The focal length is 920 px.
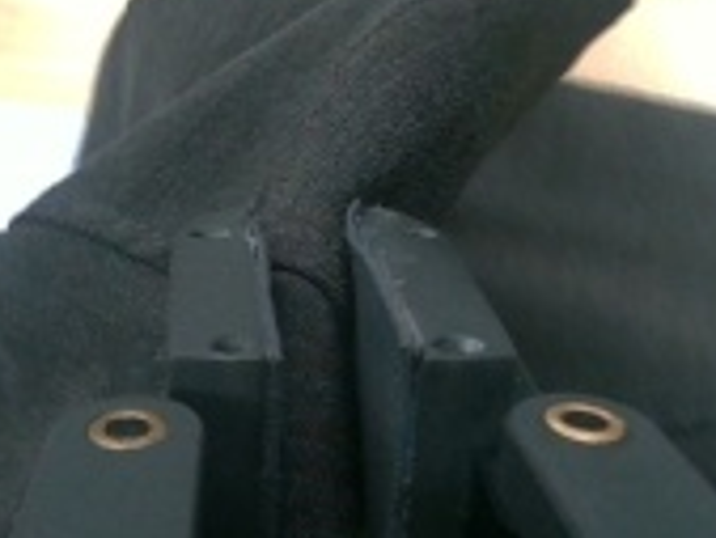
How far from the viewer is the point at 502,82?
6.54 inches

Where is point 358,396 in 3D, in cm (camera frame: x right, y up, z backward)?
(0.0, -1.5, -11.0)

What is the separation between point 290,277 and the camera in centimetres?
12.1

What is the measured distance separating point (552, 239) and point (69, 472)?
0.184 metres

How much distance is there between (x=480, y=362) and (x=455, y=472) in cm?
1.1

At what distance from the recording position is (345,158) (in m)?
0.140

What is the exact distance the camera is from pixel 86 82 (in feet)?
1.142

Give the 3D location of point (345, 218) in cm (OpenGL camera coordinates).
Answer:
(-0.2, 0.7, -12.9)

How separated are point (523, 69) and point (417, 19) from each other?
0.077ft

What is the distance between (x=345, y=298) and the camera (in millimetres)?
121

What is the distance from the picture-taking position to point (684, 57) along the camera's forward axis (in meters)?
0.310

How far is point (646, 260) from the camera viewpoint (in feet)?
0.760

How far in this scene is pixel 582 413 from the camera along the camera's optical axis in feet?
0.264

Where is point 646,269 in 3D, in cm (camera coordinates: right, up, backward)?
(6.7, 0.0, -23.0)

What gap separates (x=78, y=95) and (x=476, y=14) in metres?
0.222

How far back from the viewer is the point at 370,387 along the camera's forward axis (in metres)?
0.100

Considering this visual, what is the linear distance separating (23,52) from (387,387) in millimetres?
322
